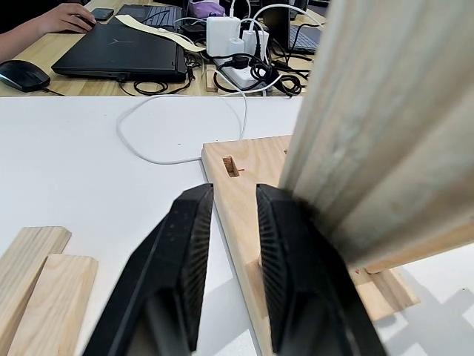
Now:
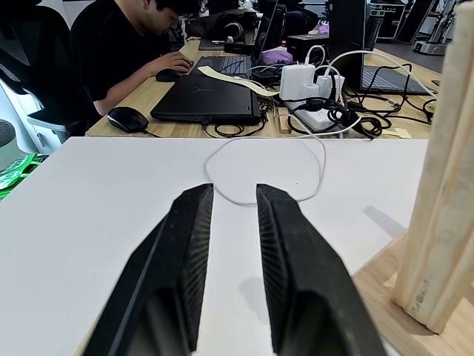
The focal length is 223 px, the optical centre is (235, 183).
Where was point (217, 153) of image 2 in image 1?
[133, 112]
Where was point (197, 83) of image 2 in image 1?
[114, 34]
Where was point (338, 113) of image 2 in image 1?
[262, 71]
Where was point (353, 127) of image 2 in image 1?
[274, 85]
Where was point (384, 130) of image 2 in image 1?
[303, 89]
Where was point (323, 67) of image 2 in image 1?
[247, 21]
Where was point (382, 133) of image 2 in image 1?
[301, 91]
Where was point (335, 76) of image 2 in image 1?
[259, 32]
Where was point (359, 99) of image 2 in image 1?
[286, 58]
